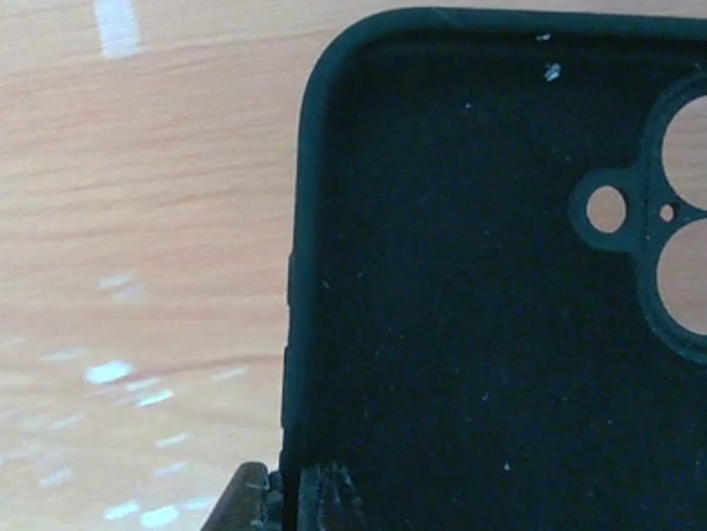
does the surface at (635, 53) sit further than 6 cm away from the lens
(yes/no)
yes

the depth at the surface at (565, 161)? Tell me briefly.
About 9.7 cm from the camera.

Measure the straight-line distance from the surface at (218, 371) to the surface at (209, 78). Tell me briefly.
About 8.3 cm.

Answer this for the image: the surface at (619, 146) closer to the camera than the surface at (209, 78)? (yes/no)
yes

